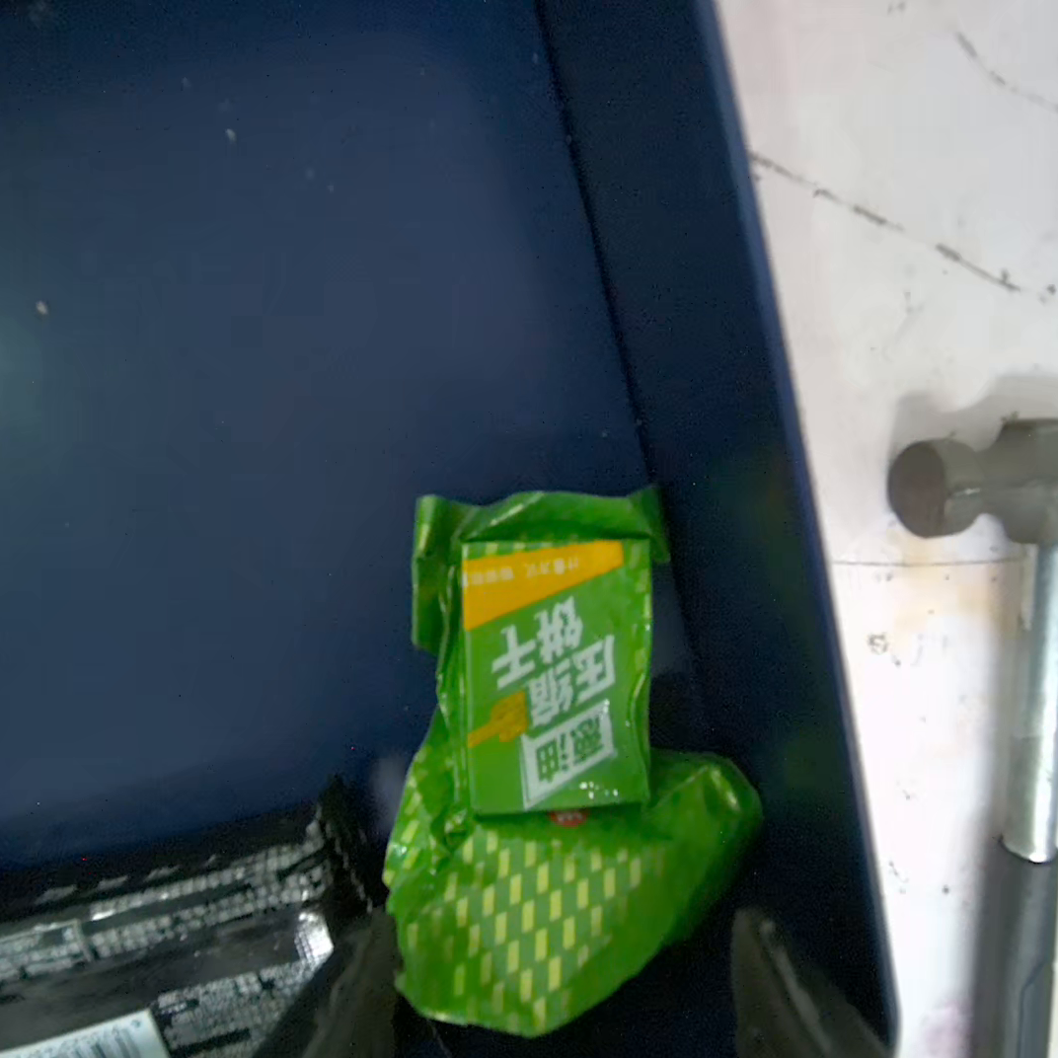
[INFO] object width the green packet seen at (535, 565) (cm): 3.4
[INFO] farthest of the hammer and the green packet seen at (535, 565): hammer
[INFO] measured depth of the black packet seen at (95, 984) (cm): 10.3
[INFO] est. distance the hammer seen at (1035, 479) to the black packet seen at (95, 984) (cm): 17.9
